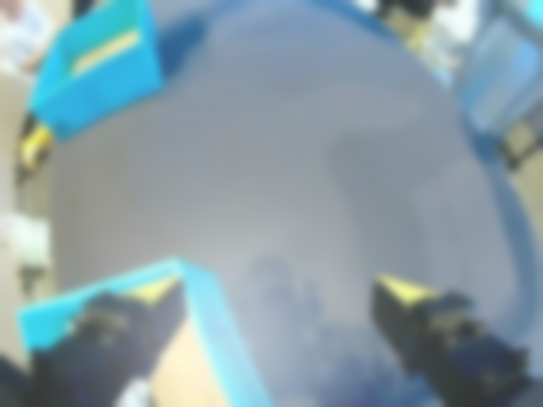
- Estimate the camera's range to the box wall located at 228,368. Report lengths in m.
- 0.23 meters
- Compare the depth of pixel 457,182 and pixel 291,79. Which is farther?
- pixel 291,79
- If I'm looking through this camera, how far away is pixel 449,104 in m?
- 0.48 meters
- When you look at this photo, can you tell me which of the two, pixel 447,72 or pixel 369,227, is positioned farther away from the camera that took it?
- pixel 447,72
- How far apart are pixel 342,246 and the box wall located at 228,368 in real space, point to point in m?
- 0.24 meters
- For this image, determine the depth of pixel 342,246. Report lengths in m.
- 0.39 meters
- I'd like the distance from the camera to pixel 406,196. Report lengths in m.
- 0.41 meters
